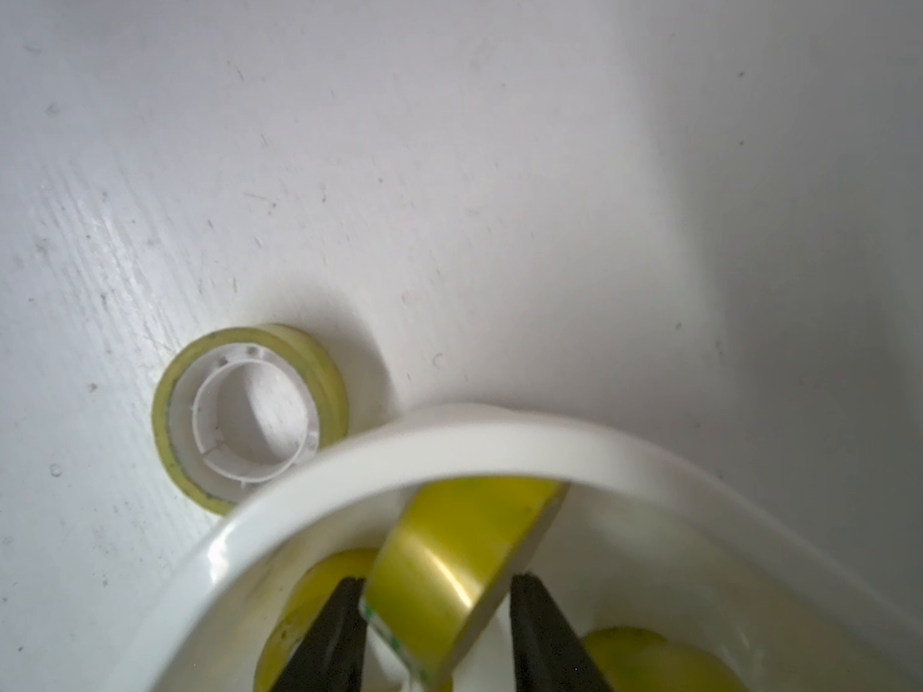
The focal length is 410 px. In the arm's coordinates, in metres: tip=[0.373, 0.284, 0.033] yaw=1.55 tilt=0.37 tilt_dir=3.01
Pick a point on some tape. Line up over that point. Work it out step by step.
Tape: at (219, 455)
Going straight down, the gripper lands at: (434, 544)
Offset right in the picture ≈ -0.056 m
Offset up in the picture ≈ 0.027 m
Picture right, in the arm's axes = (cos(yaw), sin(yaw)) = (cos(1.55), sin(1.55)) = (0.021, 1.000)
Picture up, in the arm's axes = (-sin(yaw), cos(yaw)) = (-1.000, 0.021)
Move = offset right · picture right + offset up · picture up = -0.056 · (0.021, 1.000) + 0.027 · (-1.000, 0.021) = (-0.028, -0.055) m
Target = tip + move = (0.373, 0.284) + (-0.028, -0.055) = (0.345, 0.229) m
Distance to move = √((-0.028)² + (-0.055)²) = 0.062 m
Lined up to begin with (within 0.02 m)? 0.062 ≥ 0.02, so no
